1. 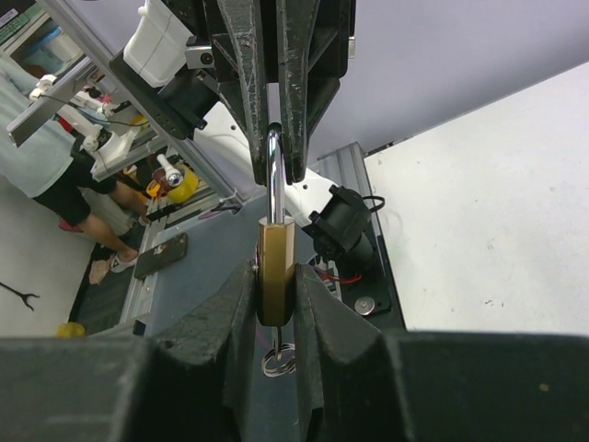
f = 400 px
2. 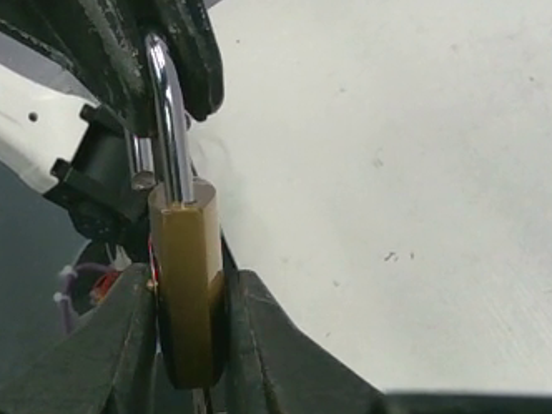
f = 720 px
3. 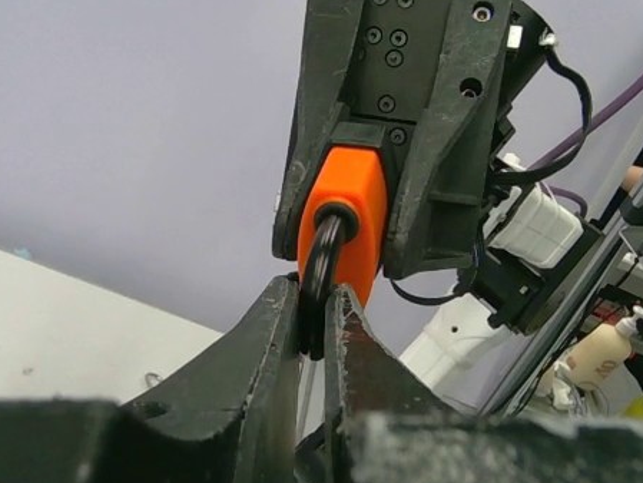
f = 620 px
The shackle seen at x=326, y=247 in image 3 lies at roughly fifteen centimetres from the camera.
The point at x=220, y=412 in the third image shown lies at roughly seven centimetres from the camera.
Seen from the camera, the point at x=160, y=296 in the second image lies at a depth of twelve centimetres.
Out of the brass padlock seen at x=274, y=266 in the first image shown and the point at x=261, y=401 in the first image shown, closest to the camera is the brass padlock seen at x=274, y=266 in the first image shown.
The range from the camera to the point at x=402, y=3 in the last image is twenty-three centimetres.
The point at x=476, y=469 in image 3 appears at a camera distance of three centimetres.
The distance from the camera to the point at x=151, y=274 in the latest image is ninety-three centimetres.
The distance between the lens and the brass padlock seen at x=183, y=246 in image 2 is twelve centimetres.
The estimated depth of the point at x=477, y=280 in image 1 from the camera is fifty-three centimetres.
